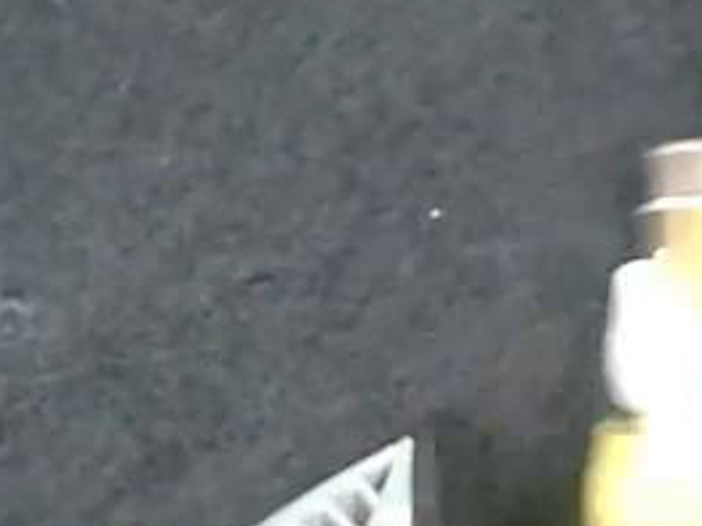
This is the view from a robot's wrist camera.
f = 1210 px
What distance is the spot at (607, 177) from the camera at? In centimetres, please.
Estimated at 12.7 centimetres.
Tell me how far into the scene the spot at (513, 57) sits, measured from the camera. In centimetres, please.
Maybe 12.2 centimetres.
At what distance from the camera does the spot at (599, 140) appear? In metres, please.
About 0.126 metres.
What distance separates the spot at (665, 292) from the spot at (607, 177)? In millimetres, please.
Around 14 millimetres.
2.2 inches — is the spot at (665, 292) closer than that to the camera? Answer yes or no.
no
